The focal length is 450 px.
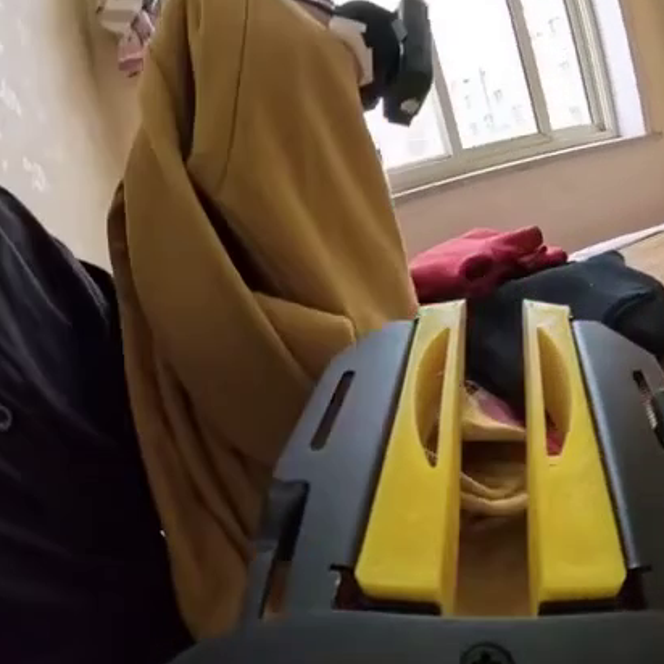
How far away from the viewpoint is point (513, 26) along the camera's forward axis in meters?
1.514

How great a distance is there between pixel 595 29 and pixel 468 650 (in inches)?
88.42

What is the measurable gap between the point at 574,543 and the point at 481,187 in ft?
5.277

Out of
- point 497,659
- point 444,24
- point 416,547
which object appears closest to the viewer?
point 497,659

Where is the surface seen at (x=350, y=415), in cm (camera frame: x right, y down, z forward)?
(0.3, 1.6, 8.9)

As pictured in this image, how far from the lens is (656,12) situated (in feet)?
4.230

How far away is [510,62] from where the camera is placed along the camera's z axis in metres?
1.558

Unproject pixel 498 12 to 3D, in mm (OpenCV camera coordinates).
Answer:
(590, -1333, 1501)

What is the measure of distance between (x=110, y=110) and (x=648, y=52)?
2055 millimetres

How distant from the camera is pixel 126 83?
4.171ft

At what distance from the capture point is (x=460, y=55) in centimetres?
153.8

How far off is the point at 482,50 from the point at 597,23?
0.581 meters

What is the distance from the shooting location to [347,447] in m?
0.083

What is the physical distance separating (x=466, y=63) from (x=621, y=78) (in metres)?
0.700

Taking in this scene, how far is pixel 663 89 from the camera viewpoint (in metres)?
1.390

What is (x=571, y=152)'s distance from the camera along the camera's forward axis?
1.440 metres

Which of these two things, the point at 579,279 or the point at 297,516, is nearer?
the point at 297,516

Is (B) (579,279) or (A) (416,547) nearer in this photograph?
(A) (416,547)

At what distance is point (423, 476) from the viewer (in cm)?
7.4

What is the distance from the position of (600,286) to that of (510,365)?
220 millimetres

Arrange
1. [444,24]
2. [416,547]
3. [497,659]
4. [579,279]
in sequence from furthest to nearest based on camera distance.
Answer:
1. [444,24]
2. [579,279]
3. [416,547]
4. [497,659]

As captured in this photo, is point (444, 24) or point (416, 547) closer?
point (416, 547)

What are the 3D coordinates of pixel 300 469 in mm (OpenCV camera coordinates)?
(-6, 24, 81)
